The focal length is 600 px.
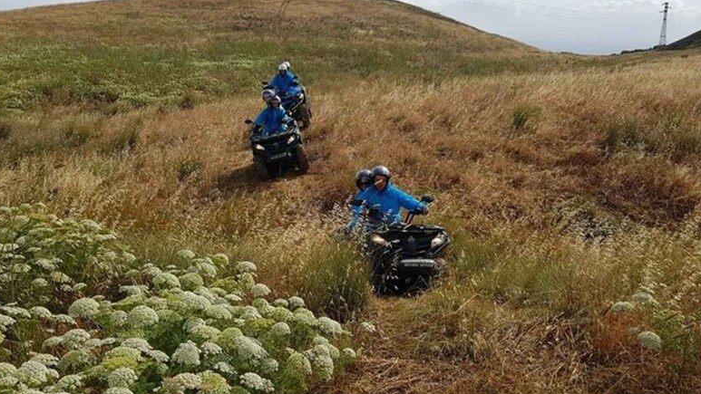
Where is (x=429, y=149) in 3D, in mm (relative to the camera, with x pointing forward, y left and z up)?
(10431, -1380, 822)

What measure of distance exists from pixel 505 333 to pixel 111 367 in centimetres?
240

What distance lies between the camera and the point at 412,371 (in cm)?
349

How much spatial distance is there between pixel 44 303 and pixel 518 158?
8.02 metres

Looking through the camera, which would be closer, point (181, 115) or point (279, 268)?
point (279, 268)

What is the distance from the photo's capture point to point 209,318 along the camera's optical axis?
295 cm

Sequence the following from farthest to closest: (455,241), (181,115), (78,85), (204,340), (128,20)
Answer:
1. (128,20)
2. (78,85)
3. (181,115)
4. (455,241)
5. (204,340)

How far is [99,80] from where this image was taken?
70.9ft

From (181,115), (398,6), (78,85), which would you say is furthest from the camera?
(398,6)

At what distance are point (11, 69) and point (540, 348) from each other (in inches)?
952

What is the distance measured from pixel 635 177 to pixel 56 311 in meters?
8.25

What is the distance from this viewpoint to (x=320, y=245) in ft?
16.8

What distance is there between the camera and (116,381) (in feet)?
7.31

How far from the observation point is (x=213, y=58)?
28098mm

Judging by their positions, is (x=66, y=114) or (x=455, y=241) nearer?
(x=455, y=241)

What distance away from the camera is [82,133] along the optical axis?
41.4ft

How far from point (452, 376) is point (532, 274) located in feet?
5.41

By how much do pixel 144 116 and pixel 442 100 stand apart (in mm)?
7281

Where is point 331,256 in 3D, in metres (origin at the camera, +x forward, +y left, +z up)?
(4.62, 0.14, -0.46)

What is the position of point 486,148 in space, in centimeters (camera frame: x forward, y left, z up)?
(1037, -237, 85)

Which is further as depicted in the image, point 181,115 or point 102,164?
point 181,115

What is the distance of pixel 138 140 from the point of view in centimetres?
1217

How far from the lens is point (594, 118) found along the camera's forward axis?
11229 millimetres
